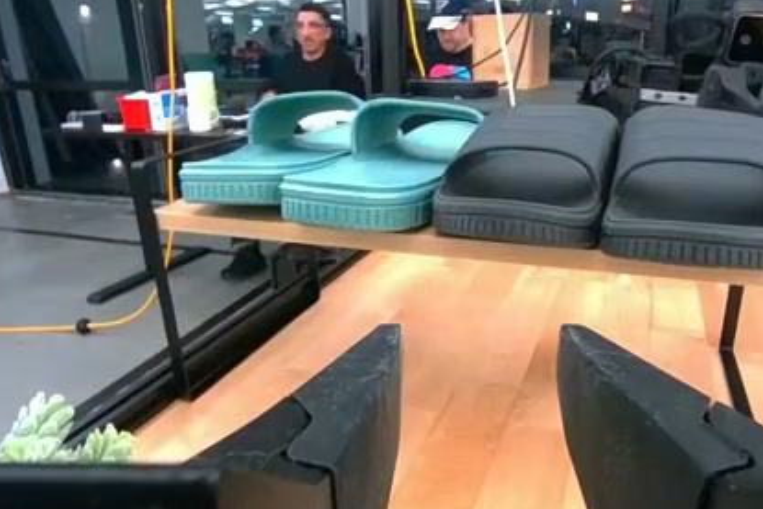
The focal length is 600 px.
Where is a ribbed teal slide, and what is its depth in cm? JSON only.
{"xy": [238, 177], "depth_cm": 35.9}
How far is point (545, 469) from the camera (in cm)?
36.2
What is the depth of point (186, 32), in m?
3.837
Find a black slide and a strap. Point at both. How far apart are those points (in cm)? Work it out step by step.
Black slide: at (521, 195), depth ≈ 30.4 cm
Strap: at (274, 114), depth ≈ 47.4 cm
Offset across the image ≈ 18.8 cm
Depth offset = 47.4 − 30.4 = 17.0 cm
Total distance = √(offset across the image² + depth offset²) = √(18.8² + 17.0²) = 25.3 cm
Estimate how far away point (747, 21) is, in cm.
51.1
